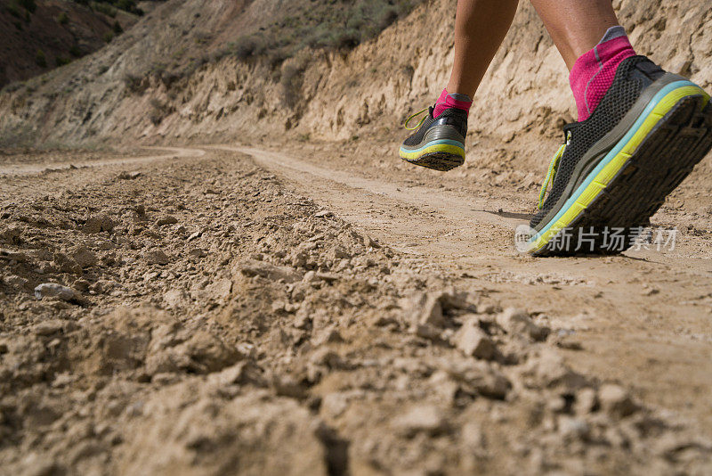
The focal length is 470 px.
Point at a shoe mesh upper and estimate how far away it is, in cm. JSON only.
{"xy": [595, 129], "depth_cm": 46.6}
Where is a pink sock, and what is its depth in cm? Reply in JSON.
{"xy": [598, 70], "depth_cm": 45.6}
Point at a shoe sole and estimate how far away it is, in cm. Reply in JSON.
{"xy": [435, 155], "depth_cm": 72.2}
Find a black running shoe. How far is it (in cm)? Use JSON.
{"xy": [437, 140], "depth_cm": 71.1}
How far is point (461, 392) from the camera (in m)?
0.277
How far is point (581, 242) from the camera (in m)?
0.494
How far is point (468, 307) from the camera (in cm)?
36.4
